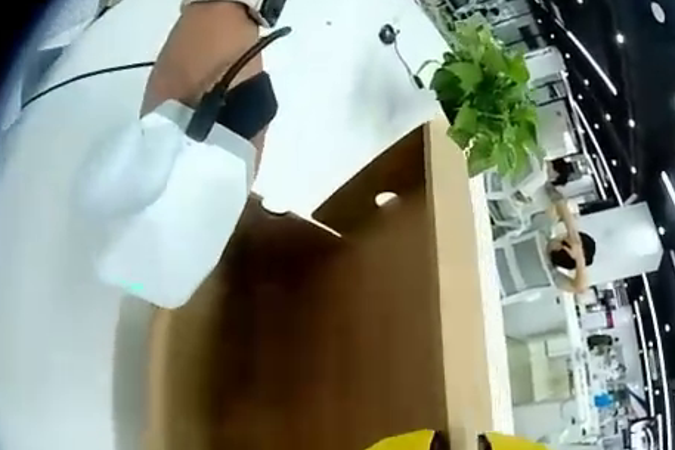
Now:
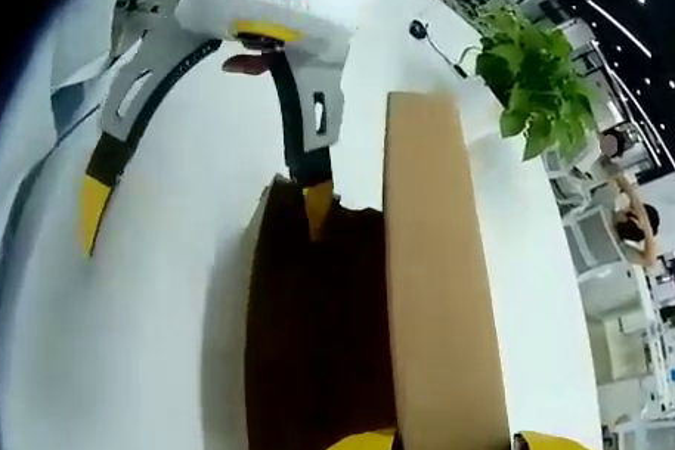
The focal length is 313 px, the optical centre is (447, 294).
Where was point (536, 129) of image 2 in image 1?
[479, 149]
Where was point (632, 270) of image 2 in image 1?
[562, 297]
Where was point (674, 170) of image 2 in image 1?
[618, 205]
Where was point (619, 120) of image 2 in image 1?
[571, 151]
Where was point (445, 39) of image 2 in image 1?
[411, 48]
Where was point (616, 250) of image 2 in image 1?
[547, 276]
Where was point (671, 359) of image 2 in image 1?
[595, 385]
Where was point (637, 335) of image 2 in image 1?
[561, 360]
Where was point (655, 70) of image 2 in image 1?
[618, 107]
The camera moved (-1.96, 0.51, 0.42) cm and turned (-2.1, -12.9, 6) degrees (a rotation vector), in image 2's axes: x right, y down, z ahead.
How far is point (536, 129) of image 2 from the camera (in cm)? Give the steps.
Same point in image 1: (479, 149)
Lens distortion: too large to triangulate
Estimated depth ≈ 54.4 cm
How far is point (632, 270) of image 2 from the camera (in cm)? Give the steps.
Same point in image 1: (562, 297)
Lens distortion: too large to triangulate
Estimated depth ≈ 261.2 cm
